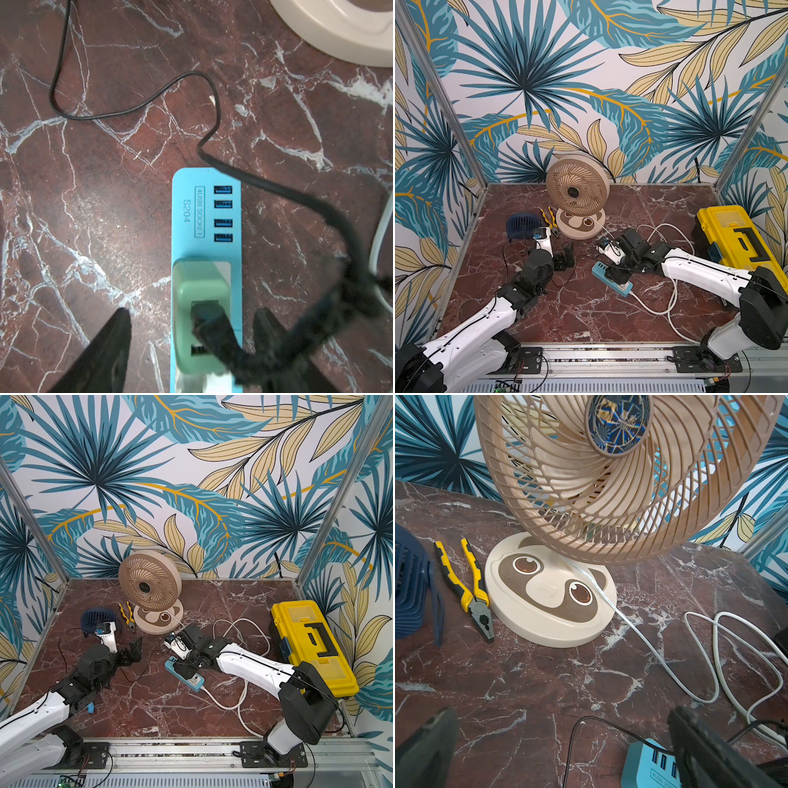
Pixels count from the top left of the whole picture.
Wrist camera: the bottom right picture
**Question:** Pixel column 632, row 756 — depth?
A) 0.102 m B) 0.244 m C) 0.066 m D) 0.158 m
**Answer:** B

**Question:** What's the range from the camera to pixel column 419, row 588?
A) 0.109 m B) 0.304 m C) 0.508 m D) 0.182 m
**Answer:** D

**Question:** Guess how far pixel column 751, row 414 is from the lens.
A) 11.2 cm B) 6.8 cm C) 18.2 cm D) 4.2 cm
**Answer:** C

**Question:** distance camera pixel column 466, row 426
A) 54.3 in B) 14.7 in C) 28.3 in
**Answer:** B

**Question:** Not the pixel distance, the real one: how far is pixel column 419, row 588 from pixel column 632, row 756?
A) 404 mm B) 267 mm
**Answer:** B

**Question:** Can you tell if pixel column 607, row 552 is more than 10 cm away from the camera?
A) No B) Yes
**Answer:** B

